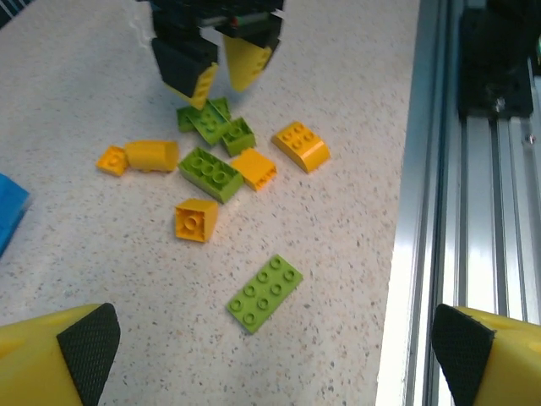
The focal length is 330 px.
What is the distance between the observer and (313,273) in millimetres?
290

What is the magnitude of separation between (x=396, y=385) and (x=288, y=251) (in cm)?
13.3

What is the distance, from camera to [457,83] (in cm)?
38.9

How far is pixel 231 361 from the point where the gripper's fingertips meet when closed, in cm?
19.3

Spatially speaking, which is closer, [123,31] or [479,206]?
[479,206]

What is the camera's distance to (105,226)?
341 mm

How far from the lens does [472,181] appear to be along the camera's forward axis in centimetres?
31.8

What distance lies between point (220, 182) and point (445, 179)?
224 mm

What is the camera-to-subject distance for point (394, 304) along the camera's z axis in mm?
270

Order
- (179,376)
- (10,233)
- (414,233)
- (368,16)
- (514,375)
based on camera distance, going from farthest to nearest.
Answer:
(368,16) > (10,233) > (414,233) > (179,376) > (514,375)

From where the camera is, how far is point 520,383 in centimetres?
6.1

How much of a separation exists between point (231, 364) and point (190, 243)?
0.117 m

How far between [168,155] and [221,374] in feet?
0.723

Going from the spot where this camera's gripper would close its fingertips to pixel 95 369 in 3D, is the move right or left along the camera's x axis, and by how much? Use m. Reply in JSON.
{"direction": "left", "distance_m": 0.046}

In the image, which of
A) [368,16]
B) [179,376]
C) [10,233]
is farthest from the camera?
[368,16]

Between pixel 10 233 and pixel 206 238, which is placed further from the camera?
pixel 10 233

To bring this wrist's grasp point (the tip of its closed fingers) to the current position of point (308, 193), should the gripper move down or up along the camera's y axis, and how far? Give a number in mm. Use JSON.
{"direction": "up", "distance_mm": 44}

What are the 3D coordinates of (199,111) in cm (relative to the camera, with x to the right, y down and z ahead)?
(-8.3, -10.6, 38.2)

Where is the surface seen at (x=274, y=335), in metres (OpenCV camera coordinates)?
(0.003, 0.108, 0.266)

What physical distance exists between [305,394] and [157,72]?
440 mm

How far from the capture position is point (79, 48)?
52.5 cm

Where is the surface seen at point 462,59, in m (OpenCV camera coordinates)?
(0.237, -0.176, 0.401)

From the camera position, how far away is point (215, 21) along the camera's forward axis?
0.257 metres

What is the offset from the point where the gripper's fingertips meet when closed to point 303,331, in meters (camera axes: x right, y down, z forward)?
(0.025, 0.070, 0.172)

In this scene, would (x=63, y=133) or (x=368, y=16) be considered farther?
(x=368, y=16)

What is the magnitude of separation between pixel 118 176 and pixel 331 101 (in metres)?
0.262

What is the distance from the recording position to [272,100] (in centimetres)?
40.9
